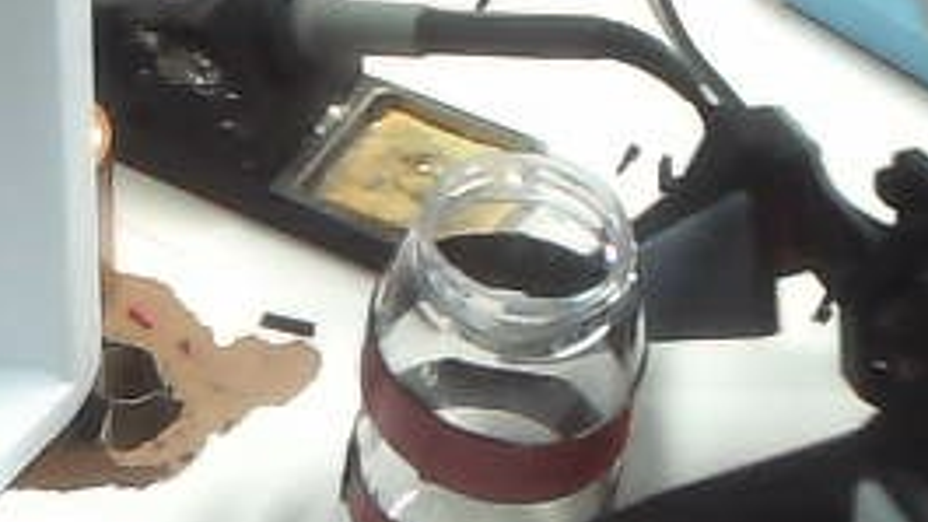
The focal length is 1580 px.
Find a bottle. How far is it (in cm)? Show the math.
Location: (499, 411)
Opposite edges: (360, 380), (628, 433)
Span in pixels = sqrt((628 - 360)^2 + (433 - 380)^2) = 273 px
Real span ≈ 6.0 cm
Distance from the camera = focal length * real span / span in pixels = 1580 * 6.0 / 273 = 34.7 cm
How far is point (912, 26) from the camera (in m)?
0.581
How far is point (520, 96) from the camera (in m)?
0.575
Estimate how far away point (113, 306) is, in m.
0.489
